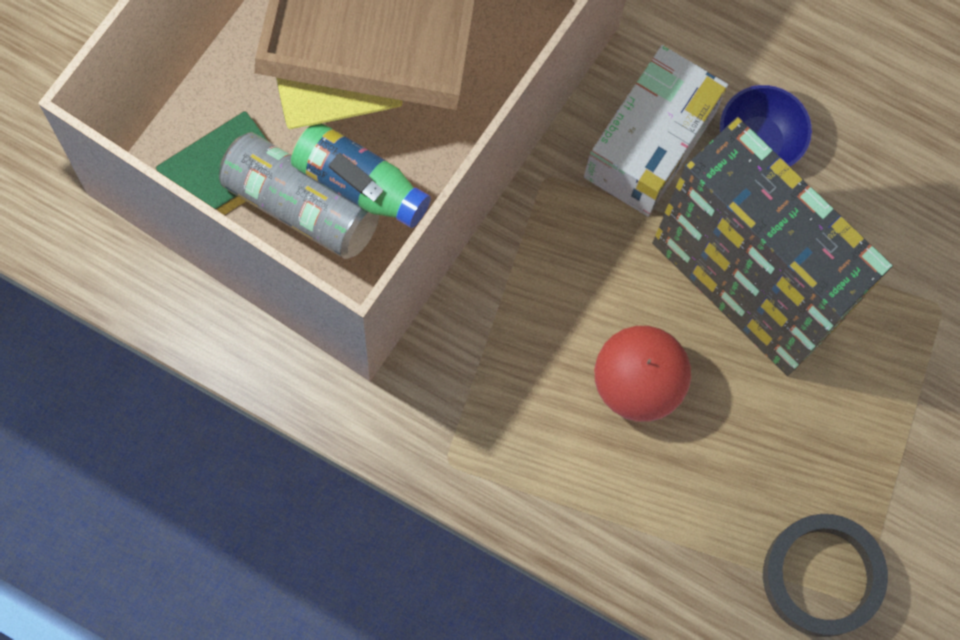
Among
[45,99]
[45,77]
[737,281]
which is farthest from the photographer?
[45,77]

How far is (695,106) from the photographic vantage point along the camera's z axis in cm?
157.0

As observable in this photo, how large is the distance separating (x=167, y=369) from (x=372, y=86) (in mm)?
331

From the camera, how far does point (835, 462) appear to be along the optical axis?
1.567 meters

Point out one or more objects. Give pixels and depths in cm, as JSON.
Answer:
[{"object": "plug", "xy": [355, 177], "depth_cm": 146.1}]

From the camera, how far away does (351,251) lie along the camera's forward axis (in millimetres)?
1517

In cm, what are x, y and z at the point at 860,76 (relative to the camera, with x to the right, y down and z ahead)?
(34.6, -22.1, 165.9)

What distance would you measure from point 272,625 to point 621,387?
2.490 feet

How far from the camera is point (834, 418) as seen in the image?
1.577m

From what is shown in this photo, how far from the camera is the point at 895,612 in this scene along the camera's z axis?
153.7 cm

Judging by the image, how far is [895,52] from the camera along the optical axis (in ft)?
5.467

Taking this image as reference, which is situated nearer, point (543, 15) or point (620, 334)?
point (620, 334)

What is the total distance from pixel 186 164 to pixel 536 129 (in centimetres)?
30.4

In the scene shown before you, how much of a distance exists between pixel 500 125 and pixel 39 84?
469 mm

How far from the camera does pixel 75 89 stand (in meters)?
1.424

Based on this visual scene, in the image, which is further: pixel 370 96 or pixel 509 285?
pixel 509 285

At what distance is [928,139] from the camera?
1646 mm

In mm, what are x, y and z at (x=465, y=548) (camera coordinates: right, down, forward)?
(-17, 268, 2140)
